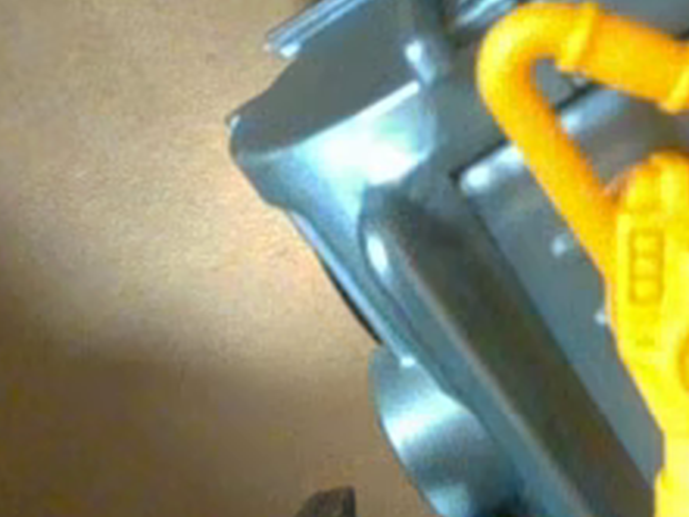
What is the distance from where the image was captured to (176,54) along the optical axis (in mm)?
128

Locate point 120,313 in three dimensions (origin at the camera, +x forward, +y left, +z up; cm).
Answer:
(14.5, 3.1, -0.7)

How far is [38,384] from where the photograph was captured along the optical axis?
0.151m

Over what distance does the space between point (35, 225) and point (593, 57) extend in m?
0.098

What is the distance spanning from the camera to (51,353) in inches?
5.84

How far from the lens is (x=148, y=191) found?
0.137 meters

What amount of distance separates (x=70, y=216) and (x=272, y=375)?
1.42 inches

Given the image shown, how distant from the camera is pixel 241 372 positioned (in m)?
0.149

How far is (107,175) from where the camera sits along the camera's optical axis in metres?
0.136

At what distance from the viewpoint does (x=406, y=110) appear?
75 mm

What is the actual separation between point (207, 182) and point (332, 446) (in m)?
0.045

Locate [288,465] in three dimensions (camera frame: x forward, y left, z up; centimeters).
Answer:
(15.5, 0.8, -3.1)

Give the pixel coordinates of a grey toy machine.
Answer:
(450, 241)

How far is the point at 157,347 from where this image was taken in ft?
0.484
